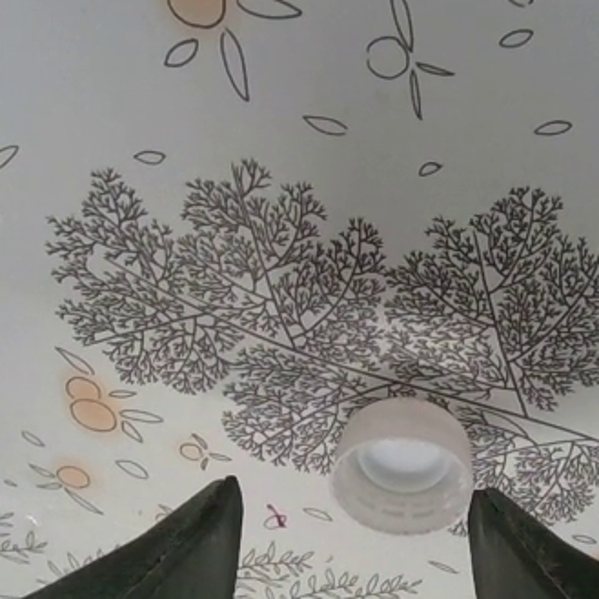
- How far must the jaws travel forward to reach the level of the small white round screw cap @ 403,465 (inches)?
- 0.4 in
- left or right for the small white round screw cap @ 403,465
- right
